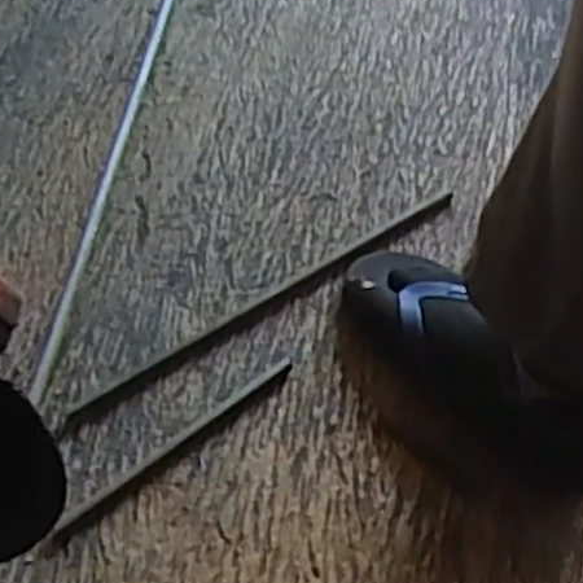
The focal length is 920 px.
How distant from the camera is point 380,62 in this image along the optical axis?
0.977 meters

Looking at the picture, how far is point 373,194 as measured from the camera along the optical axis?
86.2cm

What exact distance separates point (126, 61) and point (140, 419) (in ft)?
1.415

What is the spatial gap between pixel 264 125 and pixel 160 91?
0.114 meters

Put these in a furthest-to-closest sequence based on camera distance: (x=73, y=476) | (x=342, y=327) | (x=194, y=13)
1. (x=194, y=13)
2. (x=342, y=327)
3. (x=73, y=476)

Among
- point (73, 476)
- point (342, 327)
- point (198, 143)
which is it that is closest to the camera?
point (73, 476)

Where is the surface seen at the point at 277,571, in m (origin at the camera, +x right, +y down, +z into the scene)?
(-0.010, 0.197, 0.647)

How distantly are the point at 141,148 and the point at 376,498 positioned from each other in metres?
0.410

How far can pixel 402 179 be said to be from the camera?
0.876 m

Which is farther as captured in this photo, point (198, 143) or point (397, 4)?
point (397, 4)

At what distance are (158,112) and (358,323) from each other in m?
0.321

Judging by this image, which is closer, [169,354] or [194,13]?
[169,354]

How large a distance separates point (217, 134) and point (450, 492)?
0.419 m

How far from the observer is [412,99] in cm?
94.2

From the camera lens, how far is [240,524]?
665mm

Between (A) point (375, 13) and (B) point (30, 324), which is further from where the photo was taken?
(A) point (375, 13)

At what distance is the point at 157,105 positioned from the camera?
3.012 ft

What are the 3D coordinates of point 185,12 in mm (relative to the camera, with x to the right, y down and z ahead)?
(-115, -304, 1010)

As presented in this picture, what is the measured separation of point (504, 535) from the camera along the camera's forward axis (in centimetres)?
67.4

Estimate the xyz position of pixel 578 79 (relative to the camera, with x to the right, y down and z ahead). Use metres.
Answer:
(0.140, -0.104, 0.459)

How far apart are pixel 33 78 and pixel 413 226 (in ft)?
1.376

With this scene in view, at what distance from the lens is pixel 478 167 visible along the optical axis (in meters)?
0.891

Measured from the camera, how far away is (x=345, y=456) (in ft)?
2.306
